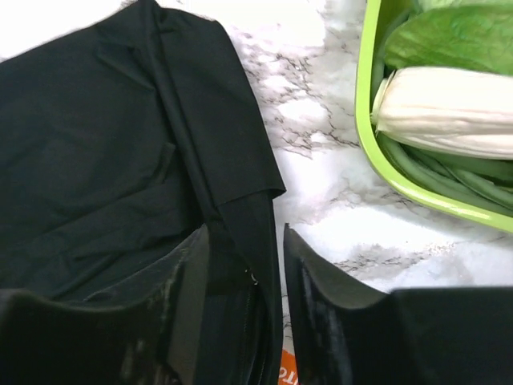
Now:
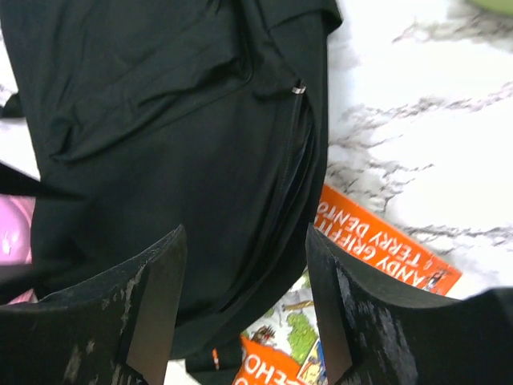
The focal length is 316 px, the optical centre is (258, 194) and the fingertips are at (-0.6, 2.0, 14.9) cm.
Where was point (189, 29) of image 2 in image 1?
[134, 194]
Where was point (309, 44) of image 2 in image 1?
[258, 227]
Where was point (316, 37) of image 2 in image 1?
[264, 217]
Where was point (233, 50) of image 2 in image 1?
[182, 222]
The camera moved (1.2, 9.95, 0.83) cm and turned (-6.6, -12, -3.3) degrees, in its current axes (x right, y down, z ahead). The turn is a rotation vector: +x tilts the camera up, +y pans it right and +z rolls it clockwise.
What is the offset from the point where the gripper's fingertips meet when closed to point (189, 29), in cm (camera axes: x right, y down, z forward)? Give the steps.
Match in image 1: (134, 194)
Lens distortion: small
Corrected for the turn = (134, 194) rotated by (6.6, 12, 3.3) degrees = (206, 153)
Shift in y = 153 - 29 = 124 px
Pixels from centre = 153 - 194 = -41 px
Depth = (focal length · move down - pixels from centre · move ahead) / shift = (316 · 9.95 - (-41) · 0.83) / 124 = (3144.2 - (-34.03)) / 124 = 3178.23 / 124 = 25.6 cm
Right of the camera ≈ -5.7 cm
Down from the camera ≈ -13.5 cm
From the fingertips = (right, down, depth) - fingertips = (-5.7, -13.5, 25.6) - (-0.6, 2.0, 14.9) = (-5.1, -15.5, 10.7) cm
Would the fingertips close on that exact spot? no
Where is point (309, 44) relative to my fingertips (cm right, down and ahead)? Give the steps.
Match in image 1: (258, 227)
Lens distortion: small
Corrected for the turn = (258, 227) rotated by (6.6, 12, 3.3) degrees = (324, 193)
Shift in y = 193 - 44 = 149 px
Pixels from centre = 193 - 194 = -1 px
Depth = (focal length · move down - pixels from centre · move ahead) / shift = (316 · 9.95 - (-1) · 0.83) / 149 = (3144.2 - (-0.83)) / 149 = 3145.03 / 149 = 21.1 cm
Right of the camera = (x - centre x) · depth / focal length = (309 - 258) · 21.1 / 316 = 3.4 cm
Down from the camera = (y - centre y) · depth / focal length = (44 - 194) · 21.1 / 316 = -10.0 cm
From the fingertips = (right, down, depth) - fingertips = (3.4, -10.0, 21.1) - (-0.6, 2.0, 14.9) = (4.0, -12.0, 6.2) cm
Would the fingertips close on that exact spot? no
